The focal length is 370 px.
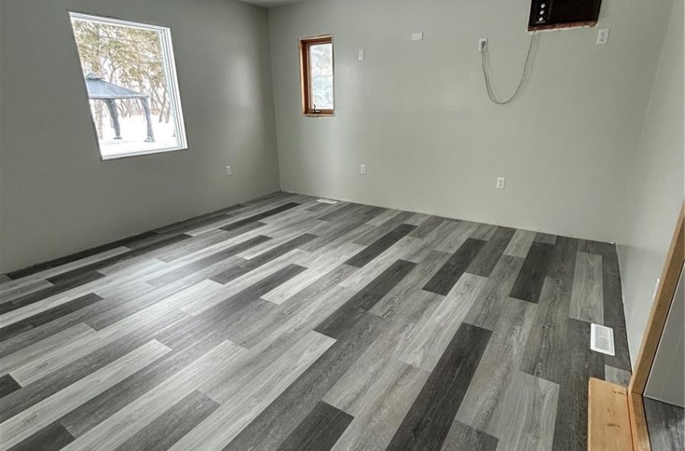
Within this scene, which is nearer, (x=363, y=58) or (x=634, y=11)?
(x=634, y=11)

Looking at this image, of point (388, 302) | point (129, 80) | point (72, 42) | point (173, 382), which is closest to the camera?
point (173, 382)

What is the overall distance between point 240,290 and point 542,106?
3.07 metres

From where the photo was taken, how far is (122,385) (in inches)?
68.8

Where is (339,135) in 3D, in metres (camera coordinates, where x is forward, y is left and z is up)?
(4.62, 0.04, 1.13)

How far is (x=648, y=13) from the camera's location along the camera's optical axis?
9.14 feet

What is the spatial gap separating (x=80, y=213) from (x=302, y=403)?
286cm

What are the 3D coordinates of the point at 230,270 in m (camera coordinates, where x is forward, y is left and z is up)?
(2.92, 0.90, -0.36)

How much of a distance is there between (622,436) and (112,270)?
3344 mm

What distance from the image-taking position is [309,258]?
10.2 feet

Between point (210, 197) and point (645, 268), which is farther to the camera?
point (210, 197)

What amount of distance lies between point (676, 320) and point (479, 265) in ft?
5.11

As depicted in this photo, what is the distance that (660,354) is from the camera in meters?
1.45

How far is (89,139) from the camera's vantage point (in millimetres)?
3230

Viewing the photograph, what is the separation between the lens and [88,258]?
3186 millimetres

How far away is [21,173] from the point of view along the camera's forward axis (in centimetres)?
287

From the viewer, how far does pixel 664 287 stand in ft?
4.61

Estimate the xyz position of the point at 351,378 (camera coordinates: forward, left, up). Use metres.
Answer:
(1.78, -0.04, -0.74)

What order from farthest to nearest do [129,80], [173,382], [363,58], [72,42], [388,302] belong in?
1. [363,58]
2. [129,80]
3. [72,42]
4. [388,302]
5. [173,382]

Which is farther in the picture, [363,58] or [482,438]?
[363,58]

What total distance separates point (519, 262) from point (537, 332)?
0.98m

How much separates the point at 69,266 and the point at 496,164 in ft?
13.0

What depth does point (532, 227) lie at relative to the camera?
12.0ft
